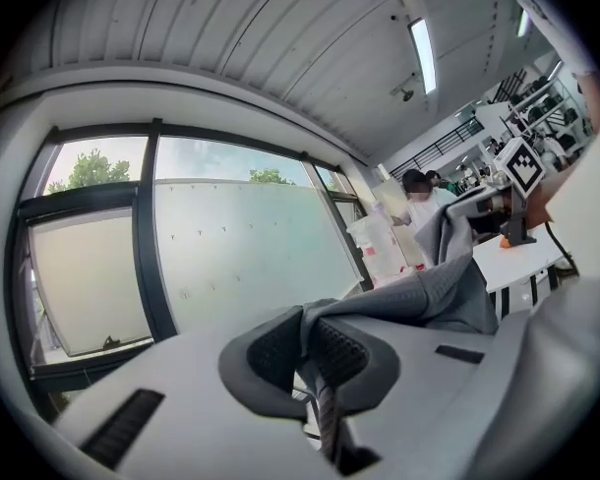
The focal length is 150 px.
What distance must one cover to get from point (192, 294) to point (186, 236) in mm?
315

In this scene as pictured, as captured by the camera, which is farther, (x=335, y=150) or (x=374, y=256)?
(x=335, y=150)

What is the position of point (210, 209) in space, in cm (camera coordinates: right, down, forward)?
(-57.1, -19.4, 85.1)

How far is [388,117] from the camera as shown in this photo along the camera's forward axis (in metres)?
1.788

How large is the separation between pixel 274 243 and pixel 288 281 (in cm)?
29.0

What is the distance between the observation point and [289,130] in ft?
4.470

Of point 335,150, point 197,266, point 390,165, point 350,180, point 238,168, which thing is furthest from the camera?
point 390,165

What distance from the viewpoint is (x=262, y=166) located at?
1.311 meters

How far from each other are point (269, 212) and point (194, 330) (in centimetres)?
90.3

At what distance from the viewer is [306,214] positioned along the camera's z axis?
142.0cm

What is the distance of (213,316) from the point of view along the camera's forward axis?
653 mm

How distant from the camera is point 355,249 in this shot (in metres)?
1.569

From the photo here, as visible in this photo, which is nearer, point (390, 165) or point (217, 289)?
point (217, 289)

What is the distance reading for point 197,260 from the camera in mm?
706

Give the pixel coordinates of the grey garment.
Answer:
[420, 299]

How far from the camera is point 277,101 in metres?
1.138

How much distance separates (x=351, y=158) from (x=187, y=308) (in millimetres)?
2731

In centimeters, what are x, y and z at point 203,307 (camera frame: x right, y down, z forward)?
(-48.6, 34.1, 63.9)
